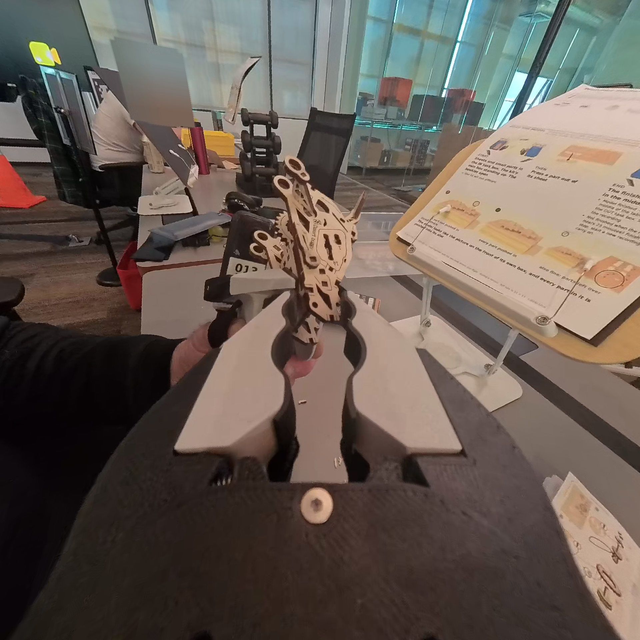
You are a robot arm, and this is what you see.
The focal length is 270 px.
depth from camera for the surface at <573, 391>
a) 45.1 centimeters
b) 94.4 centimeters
a
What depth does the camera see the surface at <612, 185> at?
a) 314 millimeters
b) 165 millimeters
a
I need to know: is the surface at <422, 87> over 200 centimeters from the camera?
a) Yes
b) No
a
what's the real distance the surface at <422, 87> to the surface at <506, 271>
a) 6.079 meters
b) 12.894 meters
a
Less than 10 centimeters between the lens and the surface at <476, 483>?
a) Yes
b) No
a
